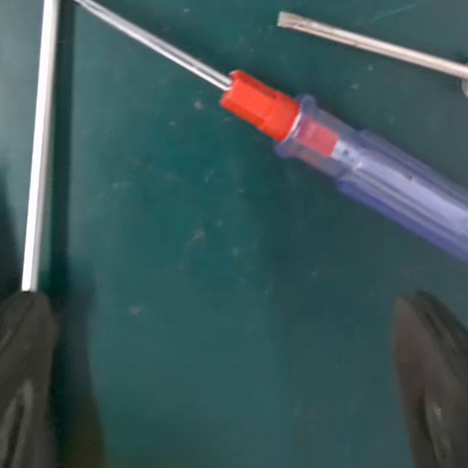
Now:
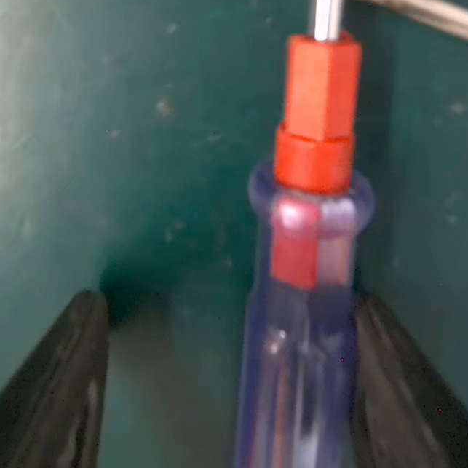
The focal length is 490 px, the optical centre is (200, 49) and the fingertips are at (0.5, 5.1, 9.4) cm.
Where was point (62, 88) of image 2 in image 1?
[140, 101]
